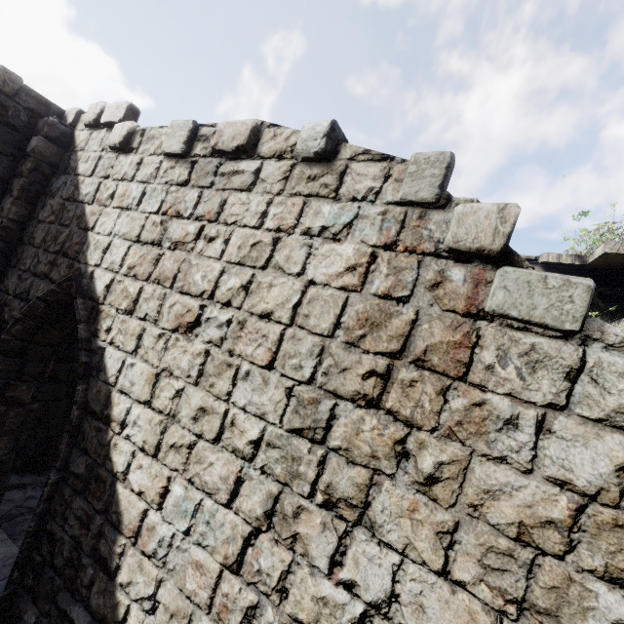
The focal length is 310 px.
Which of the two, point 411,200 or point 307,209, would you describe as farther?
point 307,209

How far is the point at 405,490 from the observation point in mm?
2184

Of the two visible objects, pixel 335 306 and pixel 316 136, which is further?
pixel 316 136

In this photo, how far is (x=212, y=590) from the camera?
2641 millimetres

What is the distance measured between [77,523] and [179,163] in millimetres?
4337

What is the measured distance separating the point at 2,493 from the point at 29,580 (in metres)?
2.19

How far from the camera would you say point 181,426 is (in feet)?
10.1

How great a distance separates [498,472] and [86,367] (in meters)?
4.35

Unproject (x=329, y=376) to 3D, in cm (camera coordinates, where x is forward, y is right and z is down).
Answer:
(256, 14, 53)

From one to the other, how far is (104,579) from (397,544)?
3070mm

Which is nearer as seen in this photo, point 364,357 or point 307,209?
point 364,357

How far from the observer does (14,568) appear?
3.68 metres

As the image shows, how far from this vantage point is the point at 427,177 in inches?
101

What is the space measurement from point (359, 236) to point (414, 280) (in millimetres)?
640

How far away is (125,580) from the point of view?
120 inches

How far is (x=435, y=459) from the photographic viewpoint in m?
2.14

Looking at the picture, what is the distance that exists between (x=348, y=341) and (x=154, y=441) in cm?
230

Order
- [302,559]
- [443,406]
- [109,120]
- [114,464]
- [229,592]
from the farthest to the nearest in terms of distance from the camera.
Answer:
[109,120]
[114,464]
[229,592]
[302,559]
[443,406]

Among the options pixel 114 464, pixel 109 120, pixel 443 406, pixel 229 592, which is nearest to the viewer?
pixel 443 406

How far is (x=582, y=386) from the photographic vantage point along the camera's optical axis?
189 cm

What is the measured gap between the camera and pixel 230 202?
346 cm

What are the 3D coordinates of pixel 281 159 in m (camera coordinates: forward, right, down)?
(3.30, -0.33, -1.62)

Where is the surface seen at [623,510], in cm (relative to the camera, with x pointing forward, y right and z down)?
(173, 172, 110)
